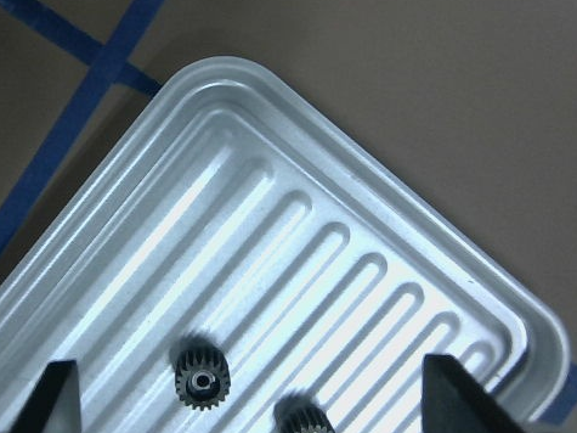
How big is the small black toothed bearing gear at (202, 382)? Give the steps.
True size ≈ 2.3 cm
Edges: (202, 346), (202, 409)
Apparent size = 409 − 346 = 63 px
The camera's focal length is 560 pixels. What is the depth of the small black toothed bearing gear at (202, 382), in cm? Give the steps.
Distance = focal length × true size / apparent size = 560 × 2.3 / 63 = 20.4 cm
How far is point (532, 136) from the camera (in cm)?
22.5
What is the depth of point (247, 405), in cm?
23.0
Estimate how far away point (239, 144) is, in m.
0.22
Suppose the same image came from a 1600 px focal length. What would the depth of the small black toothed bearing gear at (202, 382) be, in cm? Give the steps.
Distance = focal length × true size / apparent size = 1600 × 2.3 / 63 = 58.4 cm
